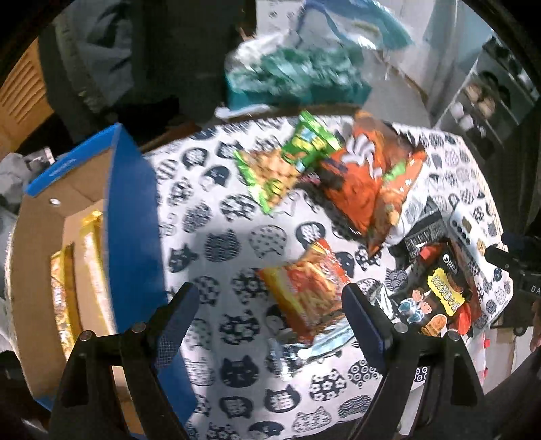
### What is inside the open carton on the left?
There are yellow packets inside the open carton.

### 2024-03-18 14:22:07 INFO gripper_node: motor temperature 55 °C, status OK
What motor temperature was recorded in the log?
The log recorded a motor temperature of 55 °C.

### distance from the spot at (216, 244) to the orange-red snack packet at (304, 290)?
4.1 in

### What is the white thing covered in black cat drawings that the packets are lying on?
It is a cloth with a cat print, spread out like a tablecloth.

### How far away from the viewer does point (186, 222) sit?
About 9.1 in from the camera.

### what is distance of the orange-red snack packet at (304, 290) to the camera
6.8 in from the camera.

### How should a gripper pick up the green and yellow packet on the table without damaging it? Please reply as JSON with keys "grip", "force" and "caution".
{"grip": "pinch the wrapper near one end or across its narrow side", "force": "light", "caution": "avoid squeezing hard, since the contents may be crushed or the wrapper may tear"}

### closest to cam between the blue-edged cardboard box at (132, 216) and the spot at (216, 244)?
The blue-edged cardboard box is in front.

